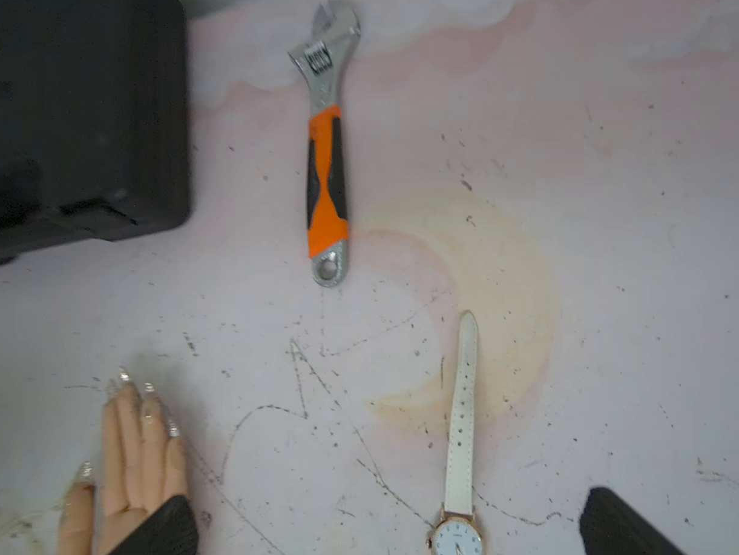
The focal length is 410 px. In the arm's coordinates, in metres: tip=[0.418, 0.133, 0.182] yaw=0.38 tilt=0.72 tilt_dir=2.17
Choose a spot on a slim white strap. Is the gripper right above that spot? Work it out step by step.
Slim white strap: pixel (460, 434)
Where the gripper would land: (436, 434)
Error right in the picture ≈ 0.015 m
Error up in the picture ≈ 0.000 m
Picture right, in the arm's axes = (cos(yaw), sin(yaw)) = (cos(0.38), sin(0.38)) = (0.929, 0.371)
Picture up, in the arm's axes = (-sin(yaw), cos(yaw)) = (-0.371, 0.929)
Move = error right × picture right + error up × picture up = 0.015 × (0.929, 0.371) + 0.000 × (-0.371, 0.929) = (0.014, 0.006) m
New position = tip + move = (0.418, 0.133) + (0.014, 0.006) = (0.432, 0.139) m
Length of the move = √(0.014² + 0.006²) = 0.015 m
Lined up (within 0.02 m)? 0.015 < 0.02, so yes
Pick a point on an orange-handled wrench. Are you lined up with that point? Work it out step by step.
Orange-handled wrench: pixel (319, 56)
Where the gripper would land: (436, 434)
Error right in the picture ≈ -0.080 m
Error up in the picture ≈ 0.248 m
Picture right, in the arm's axes = (cos(yaw), sin(yaw)) = (cos(0.38), sin(0.38)) = (0.929, 0.371)
Picture up, in the arm's axes = (-sin(yaw), cos(yaw)) = (-0.371, 0.929)
Move = error right × picture right + error up × picture up = -0.080 × (0.929, 0.371) + 0.248 × (-0.371, 0.929) = (-0.166, 0.201) m
New position = tip + move = (0.418, 0.133) + (-0.166, 0.201) = (0.252, 0.334) m
Length of the move = √((-0.166)² + 0.201²) = 0.261 m
Lined up (within 0.02 m)? 0.261 ≥ 0.02, so no
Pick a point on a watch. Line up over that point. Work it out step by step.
Watch: pixel (457, 540)
Where the gripper would land: (436, 434)
Error right in the picture ≈ 0.011 m
Error up in the picture ≈ -0.056 m
Picture right, in the arm's axes = (cos(yaw), sin(yaw)) = (cos(0.38), sin(0.38)) = (0.929, 0.371)
Picture up, in the arm's axes = (-sin(yaw), cos(yaw)) = (-0.371, 0.929)
Move = error right × picture right + error up × picture up = 0.011 × (0.929, 0.371) + (-0.056) × (-0.371, 0.929) = (0.031, -0.048) m
New position = tip + move = (0.418, 0.133) + (0.031, -0.048) = (0.449, 0.085) m
Length of the move = √(0.031² + (-0.048)²) = 0.057 m
Lined up to begin with (within 0.02 m)? 0.057 ≥ 0.02, so no
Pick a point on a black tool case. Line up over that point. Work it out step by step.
Black tool case: pixel (29, 144)
Where the gripper would land: (436, 434)
Error right in the picture ≈ -0.262 m
Error up in the picture ≈ 0.171 m
Picture right, in the arm's axes = (cos(yaw), sin(yaw)) = (cos(0.38), sin(0.38)) = (0.929, 0.371)
Picture up, in the arm's axes = (-sin(yaw), cos(yaw)) = (-0.371, 0.929)
Move = error right × picture right + error up × picture up = -0.262 × (0.929, 0.371) + 0.171 × (-0.371, 0.929) = (-0.307, 0.062) m
New position = tip + move = (0.418, 0.133) + (-0.307, 0.062) = (0.111, 0.195) m
Length of the move = √((-0.307)² + 0.062²) = 0.313 m
Lined up to begin with (within 0.02 m)? 0.313 ≥ 0.02, so no
